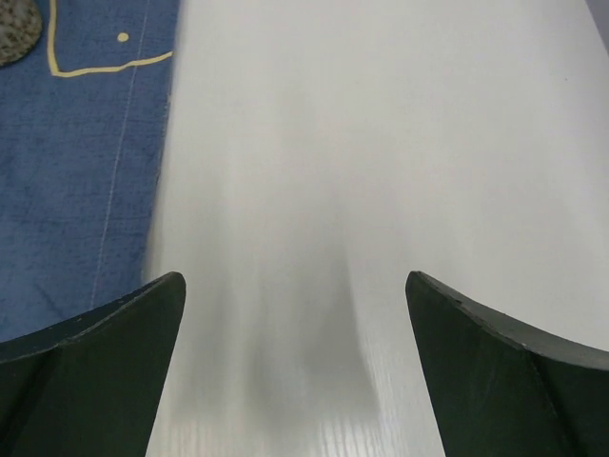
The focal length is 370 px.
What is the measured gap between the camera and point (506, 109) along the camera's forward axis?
26.0cm

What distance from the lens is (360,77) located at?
0.25 metres

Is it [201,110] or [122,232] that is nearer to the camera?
[122,232]

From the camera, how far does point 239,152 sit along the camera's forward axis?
0.743 ft

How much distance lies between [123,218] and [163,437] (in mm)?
114

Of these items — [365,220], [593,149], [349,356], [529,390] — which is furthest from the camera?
[593,149]

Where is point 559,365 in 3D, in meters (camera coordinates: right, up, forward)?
(0.045, -0.024, 0.065)

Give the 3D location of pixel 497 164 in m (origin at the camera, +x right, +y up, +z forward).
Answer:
(0.127, 0.045, 0.245)

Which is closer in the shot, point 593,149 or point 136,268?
point 136,268

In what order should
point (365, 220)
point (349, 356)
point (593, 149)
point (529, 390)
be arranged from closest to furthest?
point (529, 390)
point (349, 356)
point (365, 220)
point (593, 149)

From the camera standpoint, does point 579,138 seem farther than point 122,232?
Yes

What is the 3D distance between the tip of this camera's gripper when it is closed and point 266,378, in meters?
0.07

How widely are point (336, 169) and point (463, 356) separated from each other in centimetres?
15.0

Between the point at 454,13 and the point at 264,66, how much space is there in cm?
15.8

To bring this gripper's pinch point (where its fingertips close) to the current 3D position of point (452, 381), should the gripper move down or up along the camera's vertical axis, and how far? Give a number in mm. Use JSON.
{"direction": "down", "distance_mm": 24}

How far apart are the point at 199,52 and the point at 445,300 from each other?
0.731 ft

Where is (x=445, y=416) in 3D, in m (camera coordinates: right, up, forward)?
(0.043, -0.057, 0.113)

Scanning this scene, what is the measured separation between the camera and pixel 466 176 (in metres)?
0.24

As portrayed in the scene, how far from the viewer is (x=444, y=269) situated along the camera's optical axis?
0.22 m

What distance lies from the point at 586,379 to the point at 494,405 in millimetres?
32

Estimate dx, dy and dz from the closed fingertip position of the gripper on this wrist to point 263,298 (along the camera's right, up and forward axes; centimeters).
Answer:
(-1.9, -1.6, 5.2)

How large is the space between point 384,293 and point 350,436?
0.246 feet

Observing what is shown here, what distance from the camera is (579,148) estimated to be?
25.7 centimetres

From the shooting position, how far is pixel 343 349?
0.20 m

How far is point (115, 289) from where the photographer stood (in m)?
0.19

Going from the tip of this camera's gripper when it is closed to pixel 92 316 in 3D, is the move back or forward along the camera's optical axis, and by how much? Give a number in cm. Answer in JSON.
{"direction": "back", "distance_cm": 5.0}

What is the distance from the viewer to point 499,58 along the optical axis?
0.28m
